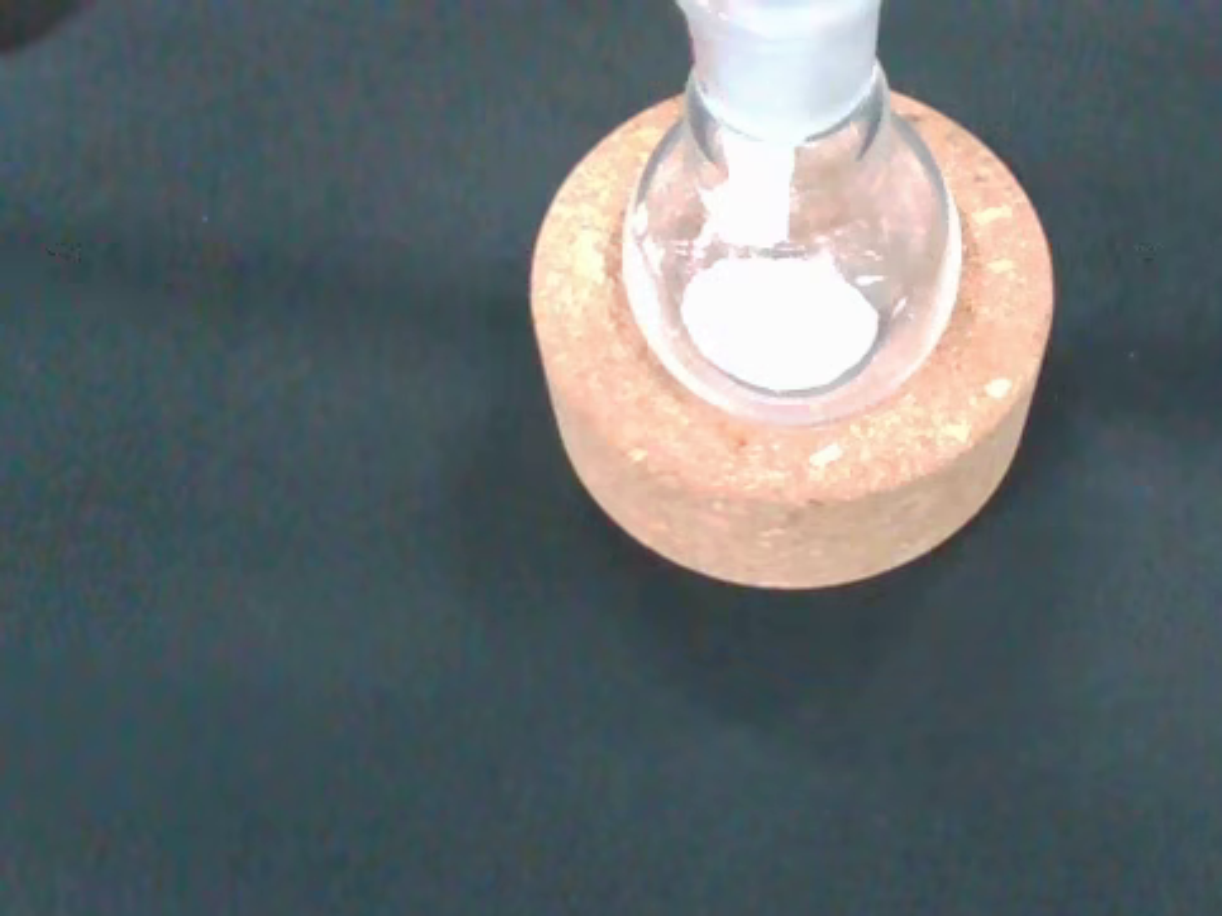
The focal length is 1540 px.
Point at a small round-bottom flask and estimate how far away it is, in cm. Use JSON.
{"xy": [790, 226], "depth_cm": 21.1}
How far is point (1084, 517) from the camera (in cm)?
24.9
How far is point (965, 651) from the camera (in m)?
0.238
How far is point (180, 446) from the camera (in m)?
0.250
